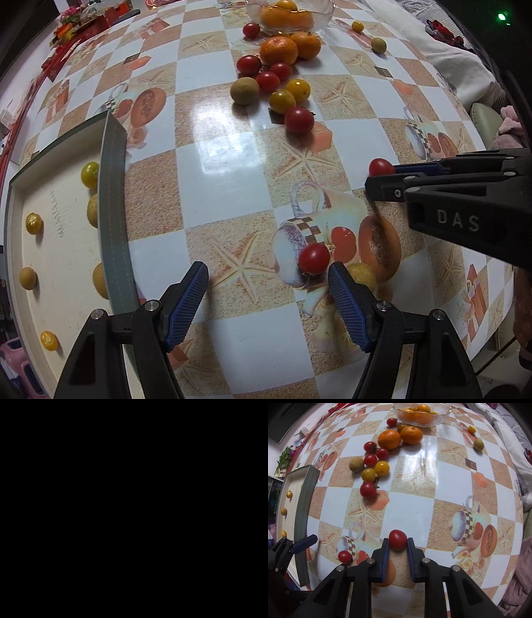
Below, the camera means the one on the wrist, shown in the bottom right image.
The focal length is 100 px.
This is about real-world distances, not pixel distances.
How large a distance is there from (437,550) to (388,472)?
12.9 centimetres

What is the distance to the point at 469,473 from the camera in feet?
0.414

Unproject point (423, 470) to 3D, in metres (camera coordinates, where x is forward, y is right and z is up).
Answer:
(0.136, 0.039, 0.067)

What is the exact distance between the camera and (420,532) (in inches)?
5.01

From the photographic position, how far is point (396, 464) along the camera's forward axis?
5.62 inches

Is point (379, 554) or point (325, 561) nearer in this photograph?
point (379, 554)

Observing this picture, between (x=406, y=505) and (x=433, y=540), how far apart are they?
58 millimetres

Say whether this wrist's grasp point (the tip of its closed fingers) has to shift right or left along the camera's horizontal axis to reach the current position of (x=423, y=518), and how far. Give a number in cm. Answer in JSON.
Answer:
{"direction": "right", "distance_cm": 3.3}

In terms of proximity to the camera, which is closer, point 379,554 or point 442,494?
point 379,554

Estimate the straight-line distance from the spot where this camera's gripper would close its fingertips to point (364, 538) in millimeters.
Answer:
48

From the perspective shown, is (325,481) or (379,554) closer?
(379,554)

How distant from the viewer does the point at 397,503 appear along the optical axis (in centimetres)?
13.6

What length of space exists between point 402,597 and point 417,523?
0.116 m

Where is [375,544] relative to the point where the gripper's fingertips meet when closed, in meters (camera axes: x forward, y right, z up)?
(0.004, -0.032, -0.003)

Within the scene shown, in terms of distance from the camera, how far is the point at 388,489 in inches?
5.49

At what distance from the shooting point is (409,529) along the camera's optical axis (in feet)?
0.426

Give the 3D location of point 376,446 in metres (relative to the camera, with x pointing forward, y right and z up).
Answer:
(0.140, -0.036, 0.117)

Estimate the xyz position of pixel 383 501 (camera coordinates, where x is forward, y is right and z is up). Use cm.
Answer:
(13.8, -2.0, 2.0)

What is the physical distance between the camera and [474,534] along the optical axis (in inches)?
4.55

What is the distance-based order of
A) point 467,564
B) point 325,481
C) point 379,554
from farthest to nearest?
point 325,481
point 467,564
point 379,554

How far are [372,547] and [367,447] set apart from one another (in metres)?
0.159

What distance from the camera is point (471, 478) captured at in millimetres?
125

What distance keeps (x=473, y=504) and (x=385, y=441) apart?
0.164 meters

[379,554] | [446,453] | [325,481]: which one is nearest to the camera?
[379,554]

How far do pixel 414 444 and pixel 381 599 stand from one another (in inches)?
10.20

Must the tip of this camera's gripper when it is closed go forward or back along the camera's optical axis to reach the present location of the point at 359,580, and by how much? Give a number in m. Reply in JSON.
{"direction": "back", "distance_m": 0.076}

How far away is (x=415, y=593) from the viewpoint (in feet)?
0.385
